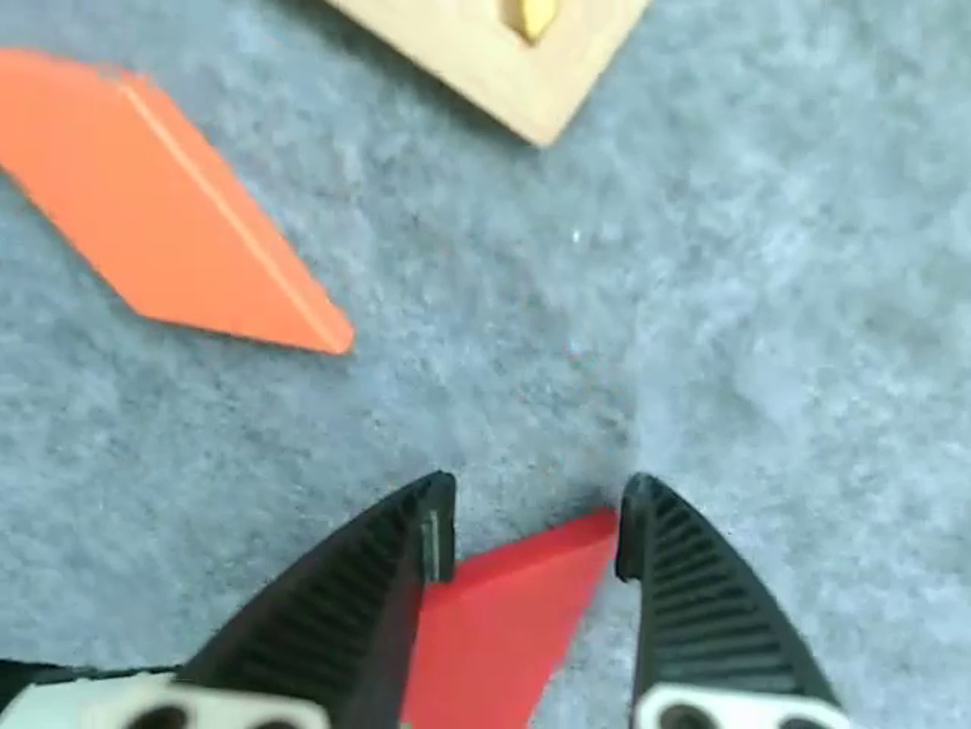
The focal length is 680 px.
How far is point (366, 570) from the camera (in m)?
0.098
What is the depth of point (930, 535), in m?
0.134
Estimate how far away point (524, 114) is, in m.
0.094
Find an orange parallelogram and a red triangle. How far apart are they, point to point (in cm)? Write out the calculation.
Orange parallelogram: pixel (99, 148), depth: about 9.8 cm
Red triangle: pixel (496, 629), depth: about 13.3 cm
Gap in the image plane: about 10.0 cm
Depth gap = 13.3 - 9.8 = 3.5 cm
Straight-line distance = sqrt(gap in the image plane^2 + depth gap^2) = sqrt(10.0^2 + 3.5^2) = 10.6 cm
